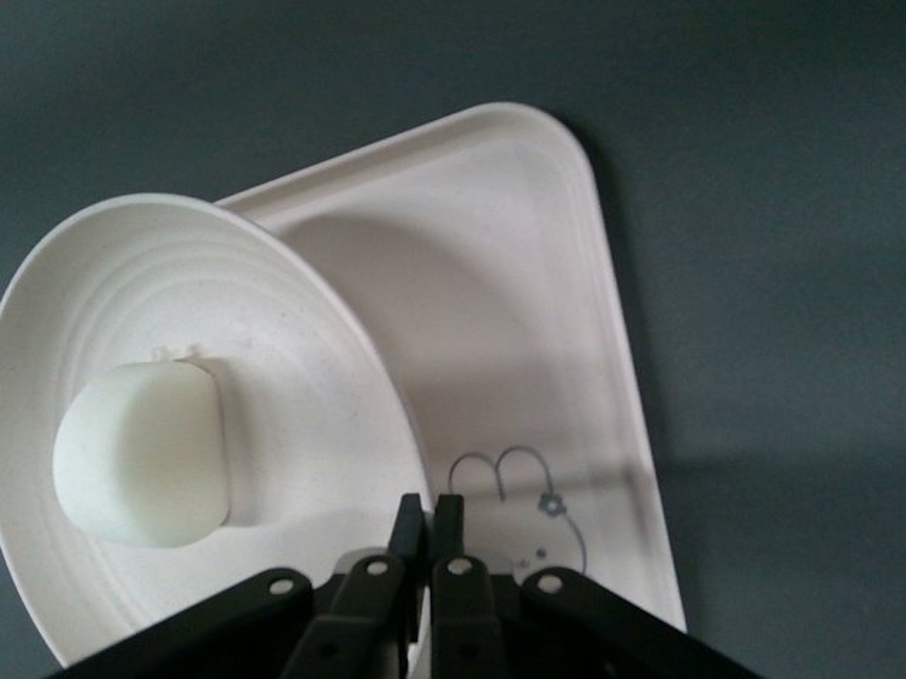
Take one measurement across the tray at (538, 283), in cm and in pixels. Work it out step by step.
Actual size ≈ 18.3 cm
Edges: (381, 145), (673, 559)
Size in the image = √((673 − 381)² + (559 − 145)²) = 507 px
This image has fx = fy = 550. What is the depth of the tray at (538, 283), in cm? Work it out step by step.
Depth = focal length × actual size ÷ size in the image = 550 × 18.3 ÷ 507 = 19.9 cm
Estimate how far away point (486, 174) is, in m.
0.195
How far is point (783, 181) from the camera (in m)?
0.168
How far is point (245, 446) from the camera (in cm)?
17.9
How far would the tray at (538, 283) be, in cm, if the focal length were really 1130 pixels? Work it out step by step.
Depth = focal length × actual size ÷ size in the image = 1130 × 18.3 ÷ 507 = 40.8 cm
